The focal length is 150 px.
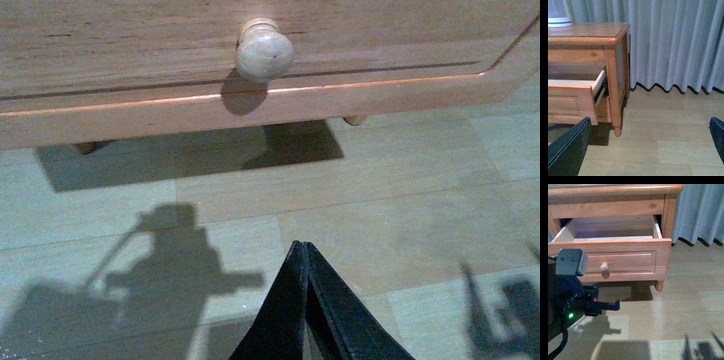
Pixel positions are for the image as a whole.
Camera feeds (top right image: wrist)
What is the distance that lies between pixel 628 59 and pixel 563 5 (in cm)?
47.9

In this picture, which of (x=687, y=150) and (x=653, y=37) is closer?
(x=687, y=150)

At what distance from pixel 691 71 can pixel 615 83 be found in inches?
27.92

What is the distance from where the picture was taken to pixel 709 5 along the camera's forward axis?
2.640 ft

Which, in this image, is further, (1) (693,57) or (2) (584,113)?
(1) (693,57)

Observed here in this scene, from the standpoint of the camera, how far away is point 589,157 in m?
0.661

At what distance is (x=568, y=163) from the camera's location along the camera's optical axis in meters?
0.074

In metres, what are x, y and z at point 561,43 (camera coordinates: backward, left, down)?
(-0.485, 0.246, -0.147)

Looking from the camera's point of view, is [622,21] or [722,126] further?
[622,21]

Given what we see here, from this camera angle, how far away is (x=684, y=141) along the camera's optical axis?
74.0 centimetres

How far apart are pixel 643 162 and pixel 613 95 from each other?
32.5cm

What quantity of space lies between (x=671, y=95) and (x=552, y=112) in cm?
85.2

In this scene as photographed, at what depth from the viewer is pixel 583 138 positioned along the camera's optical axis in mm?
88

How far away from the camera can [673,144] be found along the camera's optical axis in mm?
723

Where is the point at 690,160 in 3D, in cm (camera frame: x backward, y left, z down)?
(-64.5, -24.7, 32.6)

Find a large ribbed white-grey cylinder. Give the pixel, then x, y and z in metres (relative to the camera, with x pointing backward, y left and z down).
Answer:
[556, 12], at (-0.648, 0.353, -0.332)

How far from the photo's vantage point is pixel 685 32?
896mm

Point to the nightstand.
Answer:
[574,31]

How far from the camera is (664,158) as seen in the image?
65.5 centimetres

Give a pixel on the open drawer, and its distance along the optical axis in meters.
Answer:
[557,104], 0.427 meters
